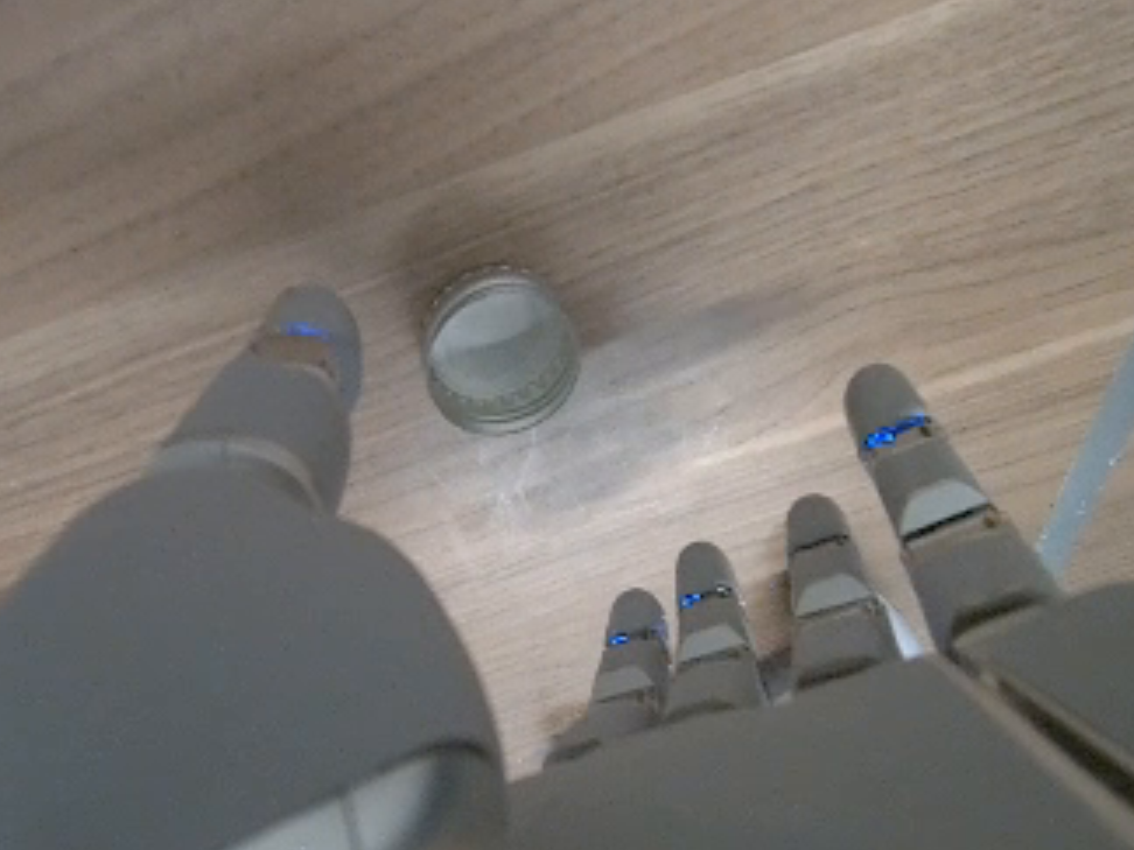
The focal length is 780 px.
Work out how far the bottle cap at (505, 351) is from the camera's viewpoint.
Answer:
around 20.3 centimeters
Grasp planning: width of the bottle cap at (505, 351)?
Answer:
around 4.1 centimeters
